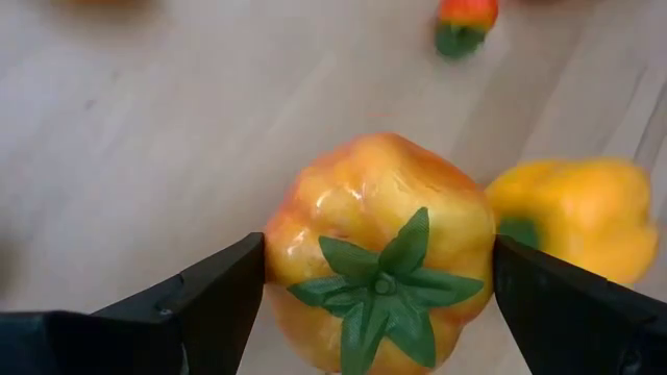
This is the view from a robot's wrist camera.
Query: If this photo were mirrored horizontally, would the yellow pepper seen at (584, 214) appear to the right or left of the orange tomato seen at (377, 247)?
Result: Left
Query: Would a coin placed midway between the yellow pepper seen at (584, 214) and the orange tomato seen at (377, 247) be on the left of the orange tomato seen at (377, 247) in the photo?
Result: No
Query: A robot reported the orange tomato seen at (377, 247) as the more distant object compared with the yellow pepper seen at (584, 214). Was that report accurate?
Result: No
